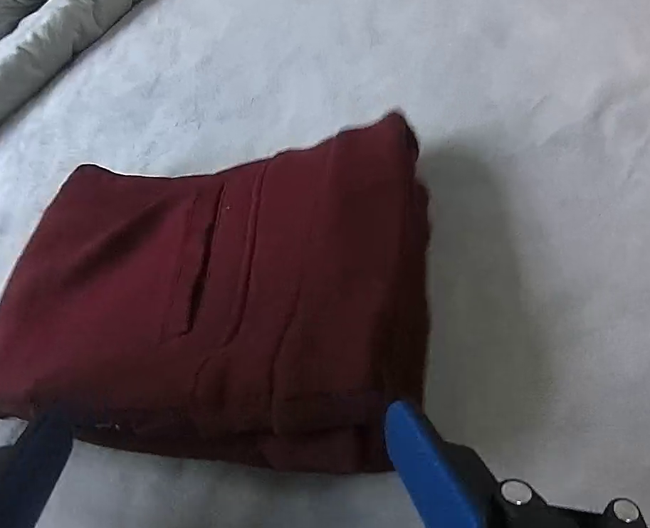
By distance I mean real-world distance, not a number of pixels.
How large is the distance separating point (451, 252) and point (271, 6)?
462mm

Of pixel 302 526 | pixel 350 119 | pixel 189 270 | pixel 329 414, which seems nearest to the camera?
pixel 329 414

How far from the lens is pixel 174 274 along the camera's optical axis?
209mm

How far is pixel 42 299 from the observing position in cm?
23.1

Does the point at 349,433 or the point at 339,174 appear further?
the point at 339,174

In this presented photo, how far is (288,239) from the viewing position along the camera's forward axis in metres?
0.19

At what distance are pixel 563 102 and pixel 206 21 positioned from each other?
0.51m

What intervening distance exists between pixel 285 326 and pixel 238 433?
0.150 ft

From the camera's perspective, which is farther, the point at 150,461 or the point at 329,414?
the point at 150,461

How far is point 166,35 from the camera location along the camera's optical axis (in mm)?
578

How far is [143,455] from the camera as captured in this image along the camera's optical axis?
8.25 inches

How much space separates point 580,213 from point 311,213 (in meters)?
0.16

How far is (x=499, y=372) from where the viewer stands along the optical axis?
18.9 centimetres

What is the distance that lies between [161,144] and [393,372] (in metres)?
0.35

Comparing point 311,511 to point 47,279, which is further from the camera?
point 47,279

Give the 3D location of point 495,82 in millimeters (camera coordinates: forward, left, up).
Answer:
(300, -139, 138)

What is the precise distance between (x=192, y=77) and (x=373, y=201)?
38.5 cm

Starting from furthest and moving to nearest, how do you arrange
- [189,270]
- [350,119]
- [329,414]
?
[350,119]
[189,270]
[329,414]

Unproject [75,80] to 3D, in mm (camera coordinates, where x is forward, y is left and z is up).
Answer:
(600, 402, 322)

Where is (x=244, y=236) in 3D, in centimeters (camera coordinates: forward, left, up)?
(20.5, 3.8, 1.3)

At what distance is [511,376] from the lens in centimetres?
18.6

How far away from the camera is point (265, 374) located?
0.503 ft

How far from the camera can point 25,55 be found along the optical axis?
0.58 meters
